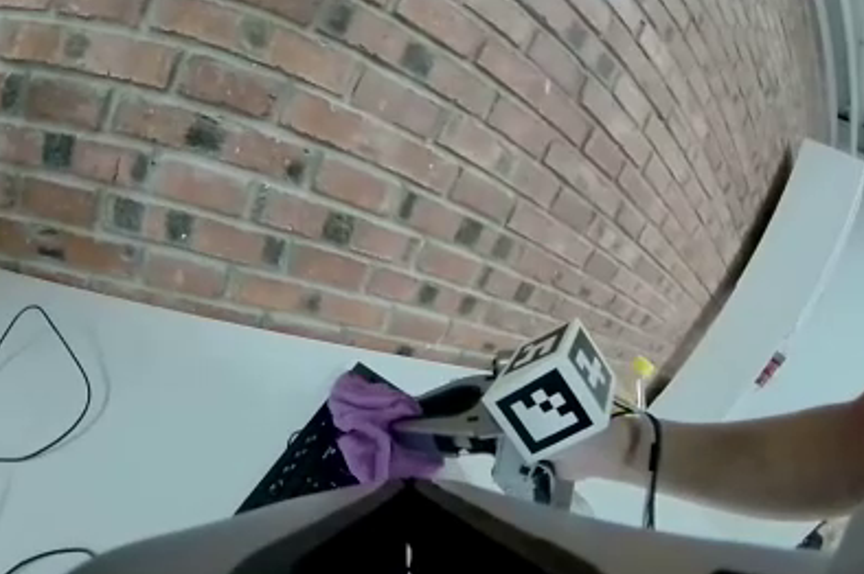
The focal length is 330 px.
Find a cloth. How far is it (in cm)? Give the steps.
Position in the image: (362, 410)
Opposite edges: (338, 445), (420, 413)
Span in pixels = sqrt((420 - 338)^2 + (445 - 413)^2) = 88 px
Physical span ≈ 8.4 cm
Distance = focal length * physical span / span in pixels = 330 * 8.4 / 88 = 31.5 cm
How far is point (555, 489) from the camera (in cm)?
26.1
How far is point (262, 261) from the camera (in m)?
0.414
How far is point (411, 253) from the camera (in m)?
0.488
